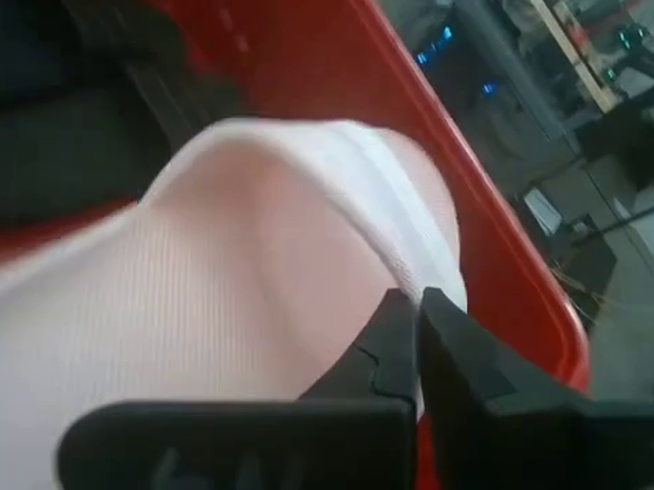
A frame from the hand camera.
Let me know the depth of the spot at column 85, row 41. Round it.
about 36 centimeters
I'd like the distance from the camera to the spot at column 635, row 113. Round it.
about 245 centimeters
Distance, the spot at column 524, row 154 to the spot at column 28, row 217? Round it.
about 315 centimeters
Say the depth of the spot at column 341, row 139. Round it.
about 14 centimeters
